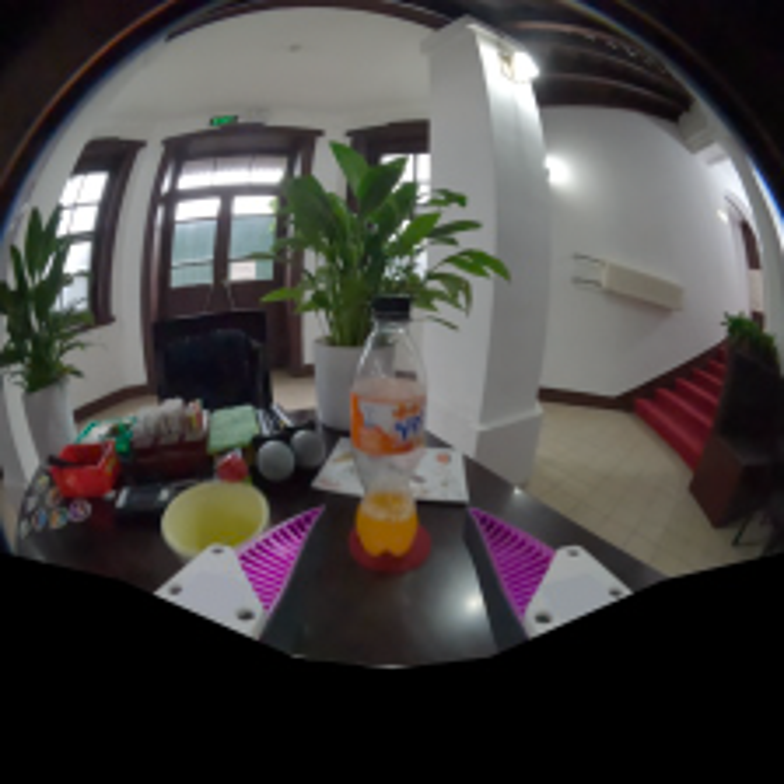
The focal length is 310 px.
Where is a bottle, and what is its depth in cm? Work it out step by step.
Location: (386, 393)
Endpoints: (351, 425), (421, 425)
Span in pixels = 421 - 351 = 70 px
True span ~ 5.0 cm
Depth = focal length * true span / span in pixels = 310 * 5.0 / 70 = 22.1 cm
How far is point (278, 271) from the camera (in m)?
3.23
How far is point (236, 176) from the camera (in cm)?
254.3
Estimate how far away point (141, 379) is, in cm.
253.4
